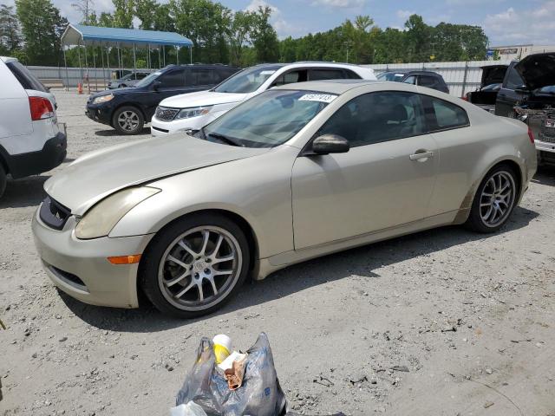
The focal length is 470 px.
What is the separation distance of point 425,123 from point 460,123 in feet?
1.60

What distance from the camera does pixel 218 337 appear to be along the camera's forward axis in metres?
2.28

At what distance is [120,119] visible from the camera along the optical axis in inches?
461

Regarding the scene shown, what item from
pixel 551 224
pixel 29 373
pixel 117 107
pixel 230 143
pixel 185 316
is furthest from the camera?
pixel 117 107

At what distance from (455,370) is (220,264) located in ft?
5.36

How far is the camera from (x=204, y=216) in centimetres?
308

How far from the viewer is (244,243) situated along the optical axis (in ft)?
10.7

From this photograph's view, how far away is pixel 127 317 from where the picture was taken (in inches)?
127

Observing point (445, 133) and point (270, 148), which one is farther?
point (445, 133)

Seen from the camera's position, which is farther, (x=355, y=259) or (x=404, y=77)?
(x=404, y=77)

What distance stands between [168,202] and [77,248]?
0.62 m

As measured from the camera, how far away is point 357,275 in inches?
152

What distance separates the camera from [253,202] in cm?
323

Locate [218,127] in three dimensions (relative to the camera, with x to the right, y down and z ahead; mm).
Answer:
(-535, -722, 4230)

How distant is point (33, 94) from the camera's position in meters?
5.61

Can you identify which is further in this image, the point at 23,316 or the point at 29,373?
the point at 23,316

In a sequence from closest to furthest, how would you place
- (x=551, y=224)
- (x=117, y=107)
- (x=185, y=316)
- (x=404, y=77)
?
(x=185, y=316), (x=551, y=224), (x=117, y=107), (x=404, y=77)

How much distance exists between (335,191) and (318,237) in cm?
38

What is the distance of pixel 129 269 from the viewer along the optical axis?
2.90 m

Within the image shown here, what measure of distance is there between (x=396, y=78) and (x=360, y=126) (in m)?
10.8

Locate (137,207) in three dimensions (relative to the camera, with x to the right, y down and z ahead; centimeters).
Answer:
(-87, 0, 291)

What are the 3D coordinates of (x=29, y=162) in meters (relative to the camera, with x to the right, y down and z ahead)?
(-2.97, -0.55, 5.63)

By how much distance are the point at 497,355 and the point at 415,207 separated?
1.56 metres
